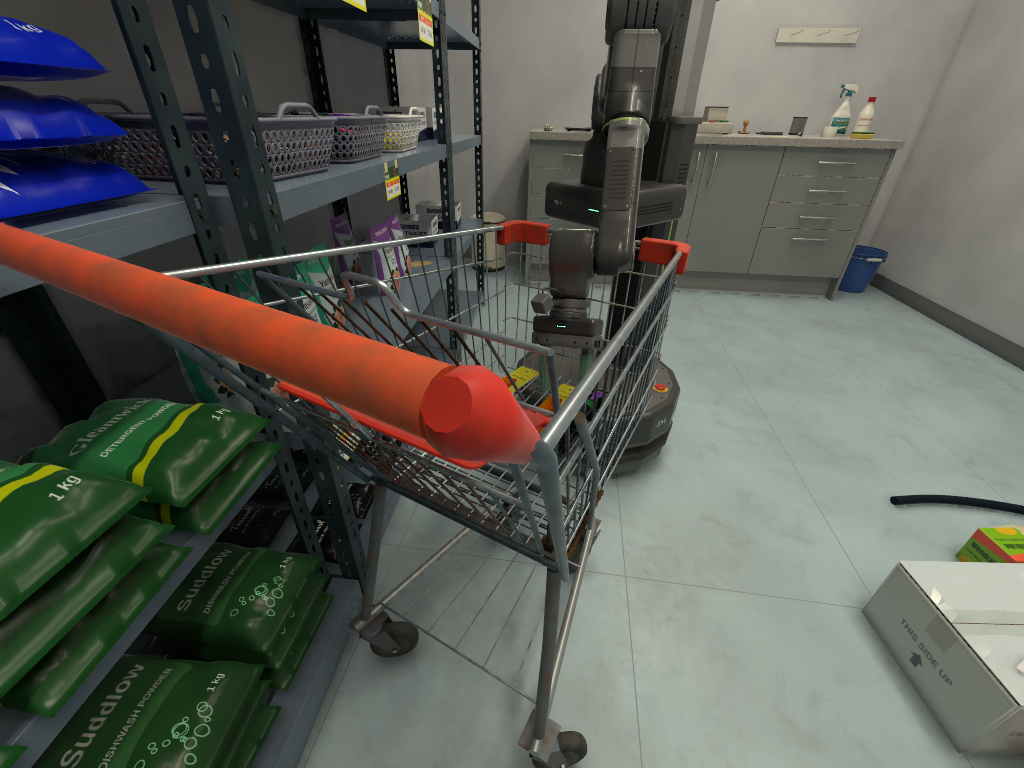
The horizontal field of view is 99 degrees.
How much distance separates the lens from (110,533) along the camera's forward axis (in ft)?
1.568

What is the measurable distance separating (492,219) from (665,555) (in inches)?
98.60

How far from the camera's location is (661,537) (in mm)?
1227

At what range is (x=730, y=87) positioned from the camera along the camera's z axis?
2786 mm

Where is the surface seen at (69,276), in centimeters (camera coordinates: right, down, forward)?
(-23.6, -5.7, 23.5)

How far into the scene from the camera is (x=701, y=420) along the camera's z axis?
1702 millimetres

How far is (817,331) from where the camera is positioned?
243.4 centimetres

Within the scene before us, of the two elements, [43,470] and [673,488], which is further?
[673,488]

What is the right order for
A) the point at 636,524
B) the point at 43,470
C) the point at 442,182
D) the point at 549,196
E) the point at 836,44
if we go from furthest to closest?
the point at 836,44 → the point at 442,182 → the point at 636,524 → the point at 549,196 → the point at 43,470

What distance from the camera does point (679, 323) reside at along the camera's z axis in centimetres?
249.2

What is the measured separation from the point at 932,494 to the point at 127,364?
220.5cm

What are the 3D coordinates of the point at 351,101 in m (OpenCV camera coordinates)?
(-0.649, -1.142, 1.778)

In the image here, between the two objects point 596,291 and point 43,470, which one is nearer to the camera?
point 43,470

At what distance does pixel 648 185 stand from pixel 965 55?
2.953m

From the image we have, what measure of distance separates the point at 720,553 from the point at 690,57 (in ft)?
4.146

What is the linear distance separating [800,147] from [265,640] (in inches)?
123.92

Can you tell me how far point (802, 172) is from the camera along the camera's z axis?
8.166 feet

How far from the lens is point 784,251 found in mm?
2718

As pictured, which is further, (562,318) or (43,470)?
(562,318)

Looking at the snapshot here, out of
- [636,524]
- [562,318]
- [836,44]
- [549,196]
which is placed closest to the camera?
[562,318]

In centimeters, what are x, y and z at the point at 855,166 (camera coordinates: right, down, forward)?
(191.3, -121.1, 244.9)

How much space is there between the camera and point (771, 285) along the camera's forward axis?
289.6 cm

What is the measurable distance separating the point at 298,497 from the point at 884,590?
1.284 m
